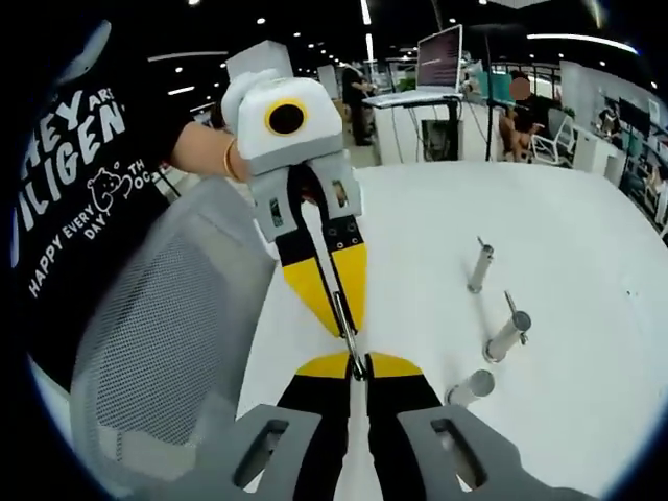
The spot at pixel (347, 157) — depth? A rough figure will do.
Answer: 6 in
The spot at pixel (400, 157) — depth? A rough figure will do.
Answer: 75 in
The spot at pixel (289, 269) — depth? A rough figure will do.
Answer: 5 in
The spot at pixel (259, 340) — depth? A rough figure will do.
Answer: 9 in
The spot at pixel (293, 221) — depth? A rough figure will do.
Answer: 5 in
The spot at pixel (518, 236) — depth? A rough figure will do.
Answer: 11 in
